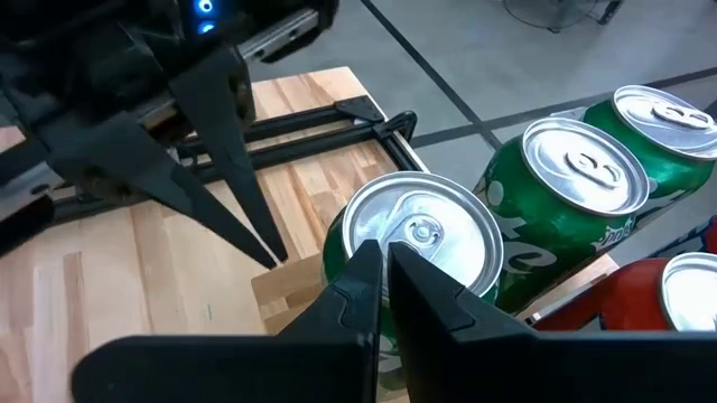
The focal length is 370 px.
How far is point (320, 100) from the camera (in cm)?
60.2
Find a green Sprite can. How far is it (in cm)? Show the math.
Location: (561, 189)
Opposite edges: (504, 145), (585, 259)
Size in pixels = √((585 - 504)² + (259 - 145)²) = 140 px
Actual size ≈ 5.9 cm
Distance from the camera = focal length × actual size / size in pixels = 370 × 5.9 / 140 = 15.6 cm
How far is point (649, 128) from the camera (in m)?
0.175
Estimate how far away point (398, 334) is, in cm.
9.1
